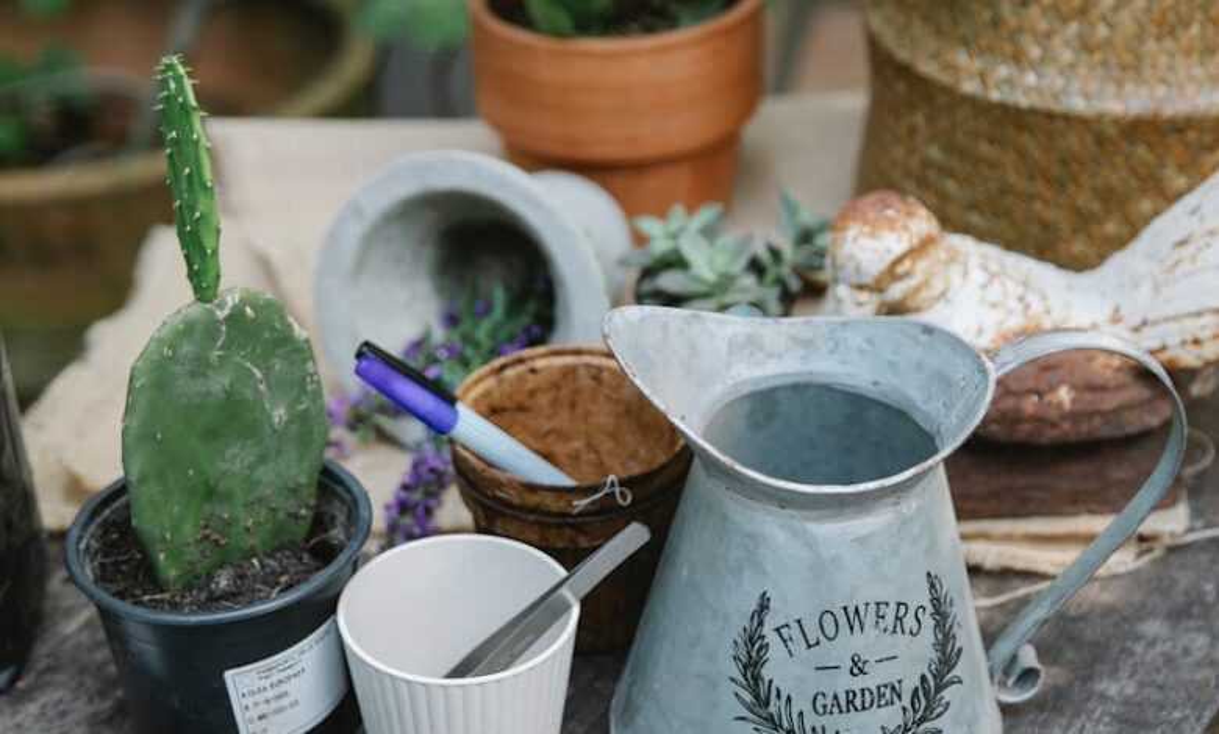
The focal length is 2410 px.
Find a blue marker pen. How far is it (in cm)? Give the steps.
Position in the image: (452, 416)
Endpoints: (357, 355), (572, 486)
Size in pixels = √((572 − 357)² + (486 − 355)²) = 252 px
Real size ≈ 9.2 cm
Depth = focal length × real size ÷ size in pixels = 2410 × 9.2 ÷ 252 = 88.0 cm
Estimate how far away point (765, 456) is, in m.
0.88
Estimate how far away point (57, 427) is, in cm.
106.5
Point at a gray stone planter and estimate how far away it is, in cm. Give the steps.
Position in the image: (464, 247)
Endpoints: (318, 272), (627, 225)
Size in pixels = √((627 − 318)² + (272 − 225)²) = 313 px
Real size ≈ 13.8 cm
Depth = focal length × real size ÷ size in pixels = 2410 × 13.8 ÷ 313 = 106.3 cm
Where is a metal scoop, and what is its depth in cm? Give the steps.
Position in the image: (549, 606)
Endpoints: (446, 676), (646, 527)
Size in pixels = √((646 − 446)² + (676 − 527)²) = 249 px
Real size ≈ 8.8 cm
Depth = focal length × real size ÷ size in pixels = 2410 × 8.8 ÷ 249 = 85.2 cm
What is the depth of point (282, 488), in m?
0.85
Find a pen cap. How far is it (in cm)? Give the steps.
Position in the image: (408, 394)
Endpoints: (357, 361), (453, 425)
Size in pixels = √((453 − 357)² + (425 − 361)²) = 115 px
Real size ≈ 4.2 cm
Depth = focal length × real size ÷ size in pixels = 2410 × 4.2 ÷ 115 = 88.0 cm
